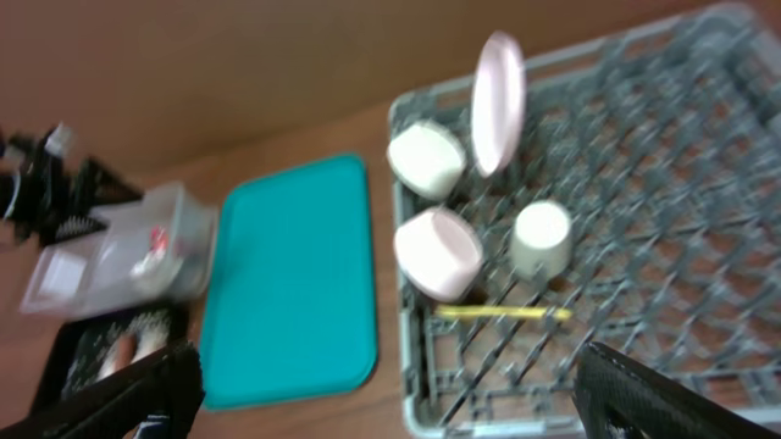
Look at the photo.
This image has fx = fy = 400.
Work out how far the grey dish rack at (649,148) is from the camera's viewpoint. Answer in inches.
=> About 21.3 inches.
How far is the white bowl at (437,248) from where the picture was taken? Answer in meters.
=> About 0.453 meters from the camera.
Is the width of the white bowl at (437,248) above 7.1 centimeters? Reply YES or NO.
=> YES
